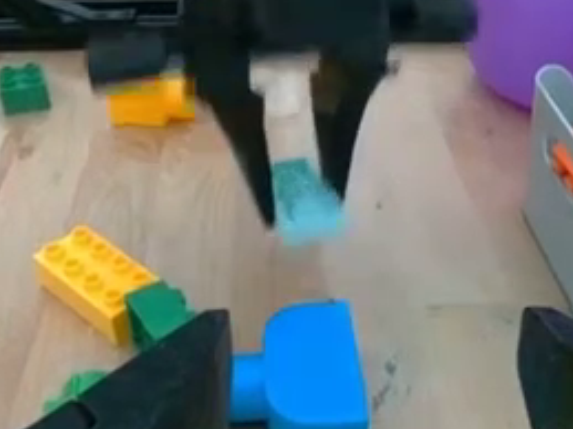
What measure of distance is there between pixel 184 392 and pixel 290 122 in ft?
1.392

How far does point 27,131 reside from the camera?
1.585 ft

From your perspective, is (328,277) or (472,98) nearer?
(328,277)

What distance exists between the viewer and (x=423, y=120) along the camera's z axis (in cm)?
49.5

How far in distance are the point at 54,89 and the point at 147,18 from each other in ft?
0.329

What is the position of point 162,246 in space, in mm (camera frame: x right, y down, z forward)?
(-66, 17, 388)

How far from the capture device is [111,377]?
0.265ft

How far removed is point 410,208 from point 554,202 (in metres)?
0.085

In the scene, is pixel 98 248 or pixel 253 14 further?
pixel 98 248

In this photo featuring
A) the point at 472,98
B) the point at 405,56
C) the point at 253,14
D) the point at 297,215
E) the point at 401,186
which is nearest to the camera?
the point at 253,14

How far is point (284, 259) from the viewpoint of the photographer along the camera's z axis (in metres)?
0.380

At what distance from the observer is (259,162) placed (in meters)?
0.333

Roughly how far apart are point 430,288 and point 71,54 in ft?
1.203

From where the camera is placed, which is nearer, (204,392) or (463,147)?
(204,392)

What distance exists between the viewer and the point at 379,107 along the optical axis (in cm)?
51.0

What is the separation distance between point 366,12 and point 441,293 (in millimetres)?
155

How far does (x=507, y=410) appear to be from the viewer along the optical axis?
30.2 centimetres

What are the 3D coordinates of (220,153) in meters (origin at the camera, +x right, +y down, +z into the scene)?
(-0.042, -0.039, 0.462)

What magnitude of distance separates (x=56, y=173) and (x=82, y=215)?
51mm

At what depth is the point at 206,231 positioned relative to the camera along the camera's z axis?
399 millimetres

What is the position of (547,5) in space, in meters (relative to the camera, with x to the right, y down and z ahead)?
(0.162, -0.130, 0.438)

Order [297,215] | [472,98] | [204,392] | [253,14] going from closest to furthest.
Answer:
[204,392], [253,14], [297,215], [472,98]

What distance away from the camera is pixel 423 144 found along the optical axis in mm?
469
